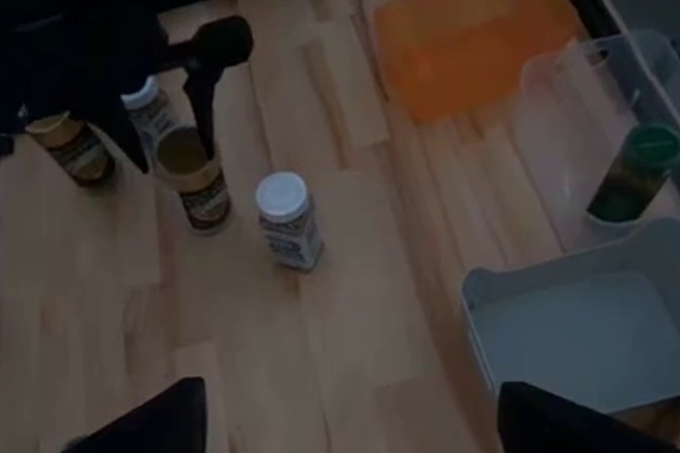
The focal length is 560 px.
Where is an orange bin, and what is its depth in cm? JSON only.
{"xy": [458, 43], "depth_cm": 64.8}
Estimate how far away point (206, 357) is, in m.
0.543
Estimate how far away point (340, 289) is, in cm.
55.1
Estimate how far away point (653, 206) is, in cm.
53.6
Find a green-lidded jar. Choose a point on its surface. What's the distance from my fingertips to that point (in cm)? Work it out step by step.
Where the fingertips would meet: at (365, 402), depth ≈ 10.9 cm
Green-lidded jar: at (650, 158), depth ≈ 43.6 cm
Ahead = object depth - fingertip depth = 43.6 - 10.9 = 32.7 cm
Right of the fingertips ≈ 25.9 cm
Down from the fingertips ≈ -13.7 cm
Total distance = √(ahead² + right² + down²) = √(32.7² + 25.9² + (-13.7)²) = 43.9 cm
